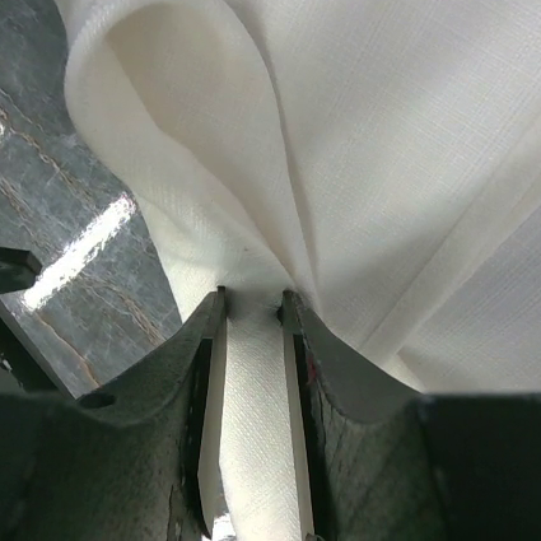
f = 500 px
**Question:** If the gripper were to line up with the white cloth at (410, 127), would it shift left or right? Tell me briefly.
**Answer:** I'm going with right.

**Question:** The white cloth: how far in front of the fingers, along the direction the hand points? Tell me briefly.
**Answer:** Around 2.1cm forward.

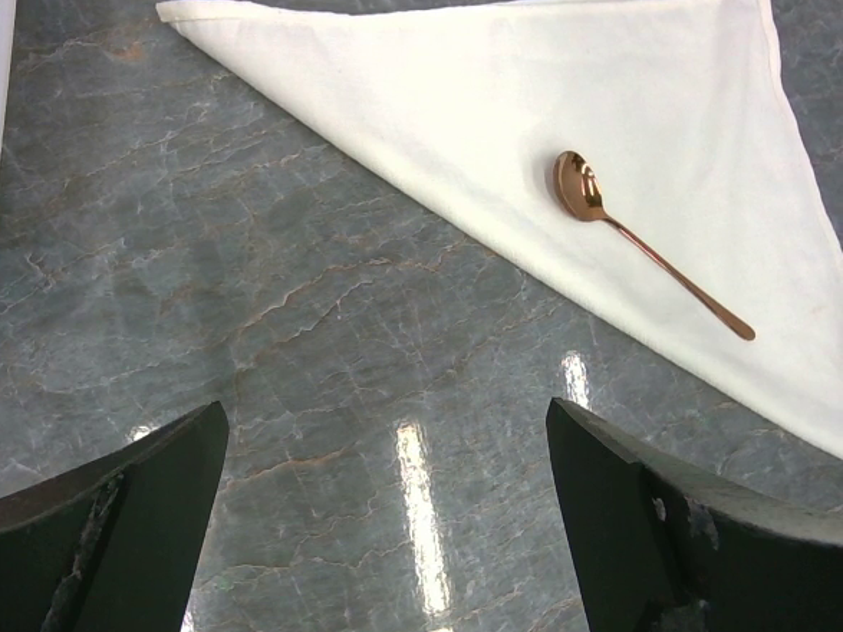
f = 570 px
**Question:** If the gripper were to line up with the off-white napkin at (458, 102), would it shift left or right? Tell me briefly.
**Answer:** I'm going with right.

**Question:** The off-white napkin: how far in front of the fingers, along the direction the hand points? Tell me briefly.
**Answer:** Around 29.2cm forward.

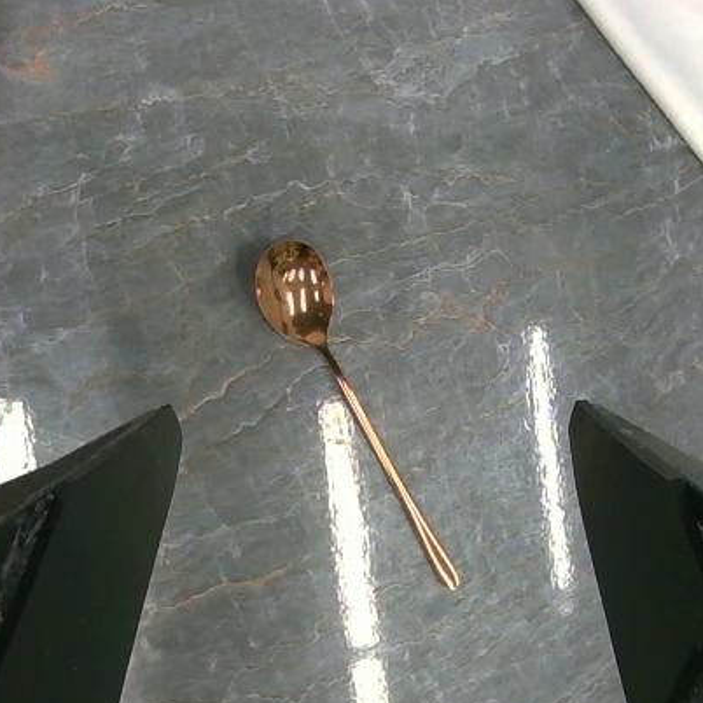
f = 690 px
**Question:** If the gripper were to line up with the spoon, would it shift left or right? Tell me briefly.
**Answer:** I'm going with left.

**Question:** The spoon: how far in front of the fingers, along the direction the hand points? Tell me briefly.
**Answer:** Around 14.7cm forward.

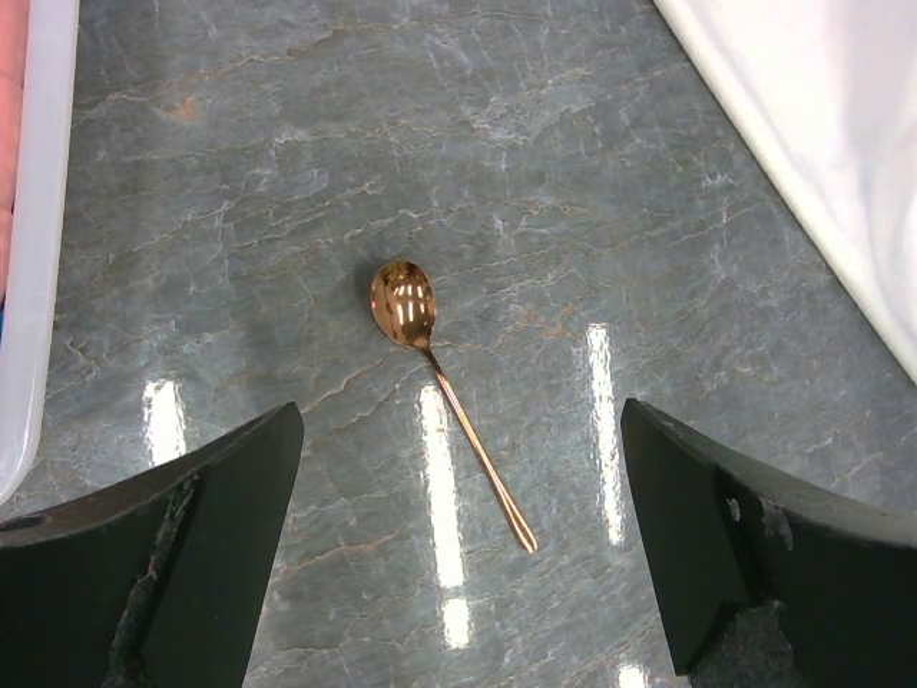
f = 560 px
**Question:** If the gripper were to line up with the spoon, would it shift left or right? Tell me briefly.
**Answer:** I'm going with left.

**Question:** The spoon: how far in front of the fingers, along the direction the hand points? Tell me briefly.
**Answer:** Around 14.0cm forward.

